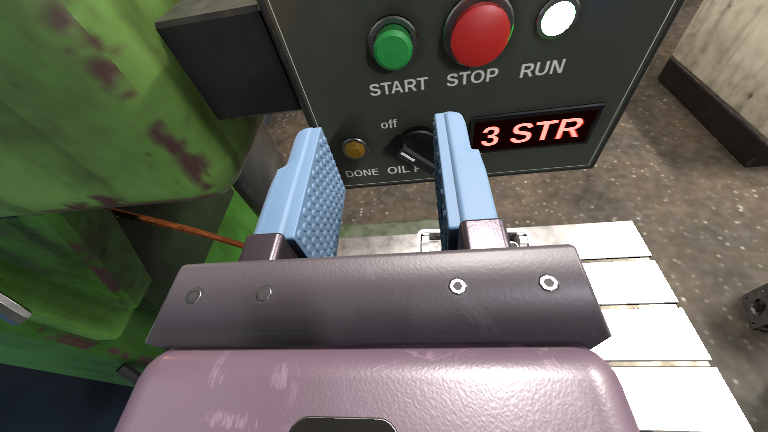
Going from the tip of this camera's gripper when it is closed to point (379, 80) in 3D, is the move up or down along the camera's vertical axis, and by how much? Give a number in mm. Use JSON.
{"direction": "up", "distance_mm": 71}

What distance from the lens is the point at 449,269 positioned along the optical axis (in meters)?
0.07

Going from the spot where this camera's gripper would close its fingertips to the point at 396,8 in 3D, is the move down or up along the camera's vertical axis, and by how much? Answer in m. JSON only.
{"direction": "up", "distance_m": 0.097}

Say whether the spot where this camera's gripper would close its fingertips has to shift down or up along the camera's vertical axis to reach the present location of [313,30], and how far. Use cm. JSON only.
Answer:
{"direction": "up", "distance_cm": 9.1}

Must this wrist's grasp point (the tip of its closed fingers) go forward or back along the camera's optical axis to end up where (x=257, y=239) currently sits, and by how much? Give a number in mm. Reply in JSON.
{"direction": "back", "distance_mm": 44}

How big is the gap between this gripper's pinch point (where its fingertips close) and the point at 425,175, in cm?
16.4

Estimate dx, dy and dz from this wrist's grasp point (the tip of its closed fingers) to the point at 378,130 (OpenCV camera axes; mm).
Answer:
(-5, -45, 118)

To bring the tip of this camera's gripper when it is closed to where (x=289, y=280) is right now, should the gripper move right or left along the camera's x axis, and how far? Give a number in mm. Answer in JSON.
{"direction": "left", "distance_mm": 22}

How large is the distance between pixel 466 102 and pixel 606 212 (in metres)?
1.93

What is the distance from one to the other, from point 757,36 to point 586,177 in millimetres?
1087

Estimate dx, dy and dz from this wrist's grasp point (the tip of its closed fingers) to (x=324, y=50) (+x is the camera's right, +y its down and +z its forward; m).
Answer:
(-0.039, -0.084, 0.069)

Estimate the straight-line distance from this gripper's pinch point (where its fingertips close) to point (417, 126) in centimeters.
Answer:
12.4

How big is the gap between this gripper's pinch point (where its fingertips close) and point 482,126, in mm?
142

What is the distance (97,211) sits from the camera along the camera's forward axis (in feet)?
1.38

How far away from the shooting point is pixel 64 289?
511mm

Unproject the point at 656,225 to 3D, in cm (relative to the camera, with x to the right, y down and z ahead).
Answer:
(148.0, 5.2, 162.8)

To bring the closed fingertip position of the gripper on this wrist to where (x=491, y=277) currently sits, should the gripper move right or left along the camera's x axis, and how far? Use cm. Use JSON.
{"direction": "right", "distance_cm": 2.2}

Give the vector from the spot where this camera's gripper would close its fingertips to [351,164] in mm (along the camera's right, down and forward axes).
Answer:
(-30, -22, 150)

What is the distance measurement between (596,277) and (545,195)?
112.8 cm

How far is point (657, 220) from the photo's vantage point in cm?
164.5
